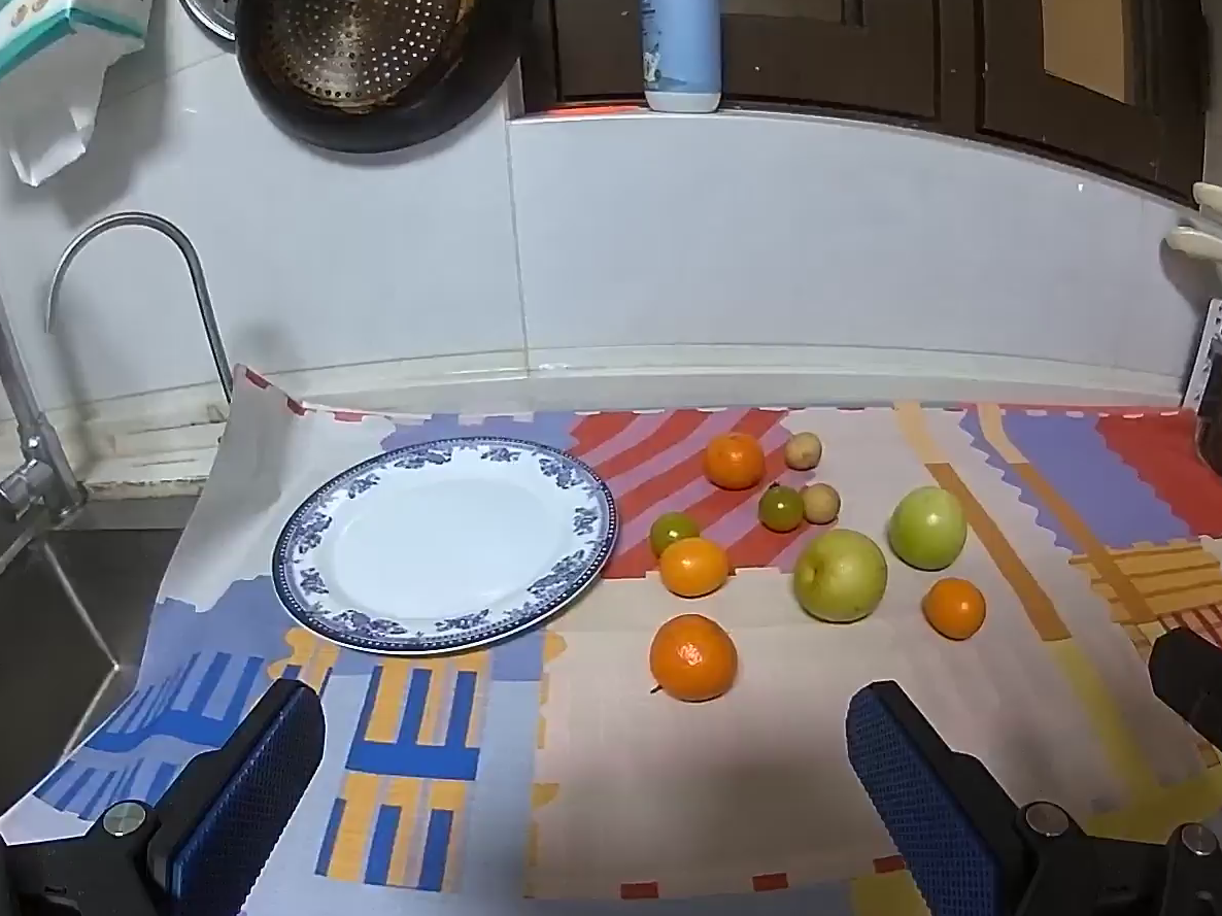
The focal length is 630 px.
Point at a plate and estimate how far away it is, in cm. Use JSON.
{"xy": [440, 546], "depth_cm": 39.2}
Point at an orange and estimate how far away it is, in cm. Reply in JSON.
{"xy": [692, 653], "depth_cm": 27.2}
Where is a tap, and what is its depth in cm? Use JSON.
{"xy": [45, 477], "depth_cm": 46.1}
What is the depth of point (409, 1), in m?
0.310
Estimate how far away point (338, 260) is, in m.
0.463
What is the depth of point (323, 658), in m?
0.319
